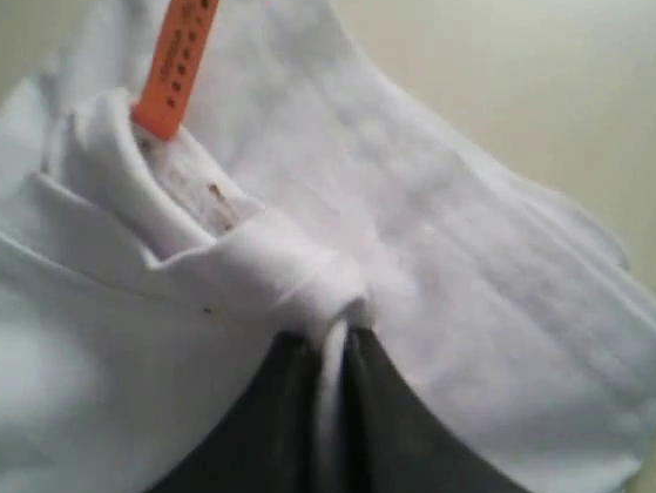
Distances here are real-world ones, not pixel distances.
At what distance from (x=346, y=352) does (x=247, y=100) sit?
0.120m

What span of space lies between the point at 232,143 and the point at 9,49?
0.334ft

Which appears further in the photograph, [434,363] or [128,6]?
[128,6]

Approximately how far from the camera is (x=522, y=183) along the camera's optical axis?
0.192 metres

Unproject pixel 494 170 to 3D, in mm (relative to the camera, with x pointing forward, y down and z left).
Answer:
(194, -25, -56)

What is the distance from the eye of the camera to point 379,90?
0.664ft

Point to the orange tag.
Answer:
[180, 52]

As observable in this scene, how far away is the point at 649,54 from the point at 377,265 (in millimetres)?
134

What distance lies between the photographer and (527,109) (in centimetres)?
20.8

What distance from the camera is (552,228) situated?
0.183 m

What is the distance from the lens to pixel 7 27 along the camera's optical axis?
0.723 feet

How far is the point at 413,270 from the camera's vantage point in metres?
0.179

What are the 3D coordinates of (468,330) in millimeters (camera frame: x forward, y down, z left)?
(169, 24, -40)

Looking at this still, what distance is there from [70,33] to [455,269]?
0.547 feet

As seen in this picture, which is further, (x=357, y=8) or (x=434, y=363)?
(x=357, y=8)

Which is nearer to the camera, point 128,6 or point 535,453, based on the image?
point 535,453

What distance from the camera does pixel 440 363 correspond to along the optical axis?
0.164 metres

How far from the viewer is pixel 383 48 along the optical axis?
8.50 inches
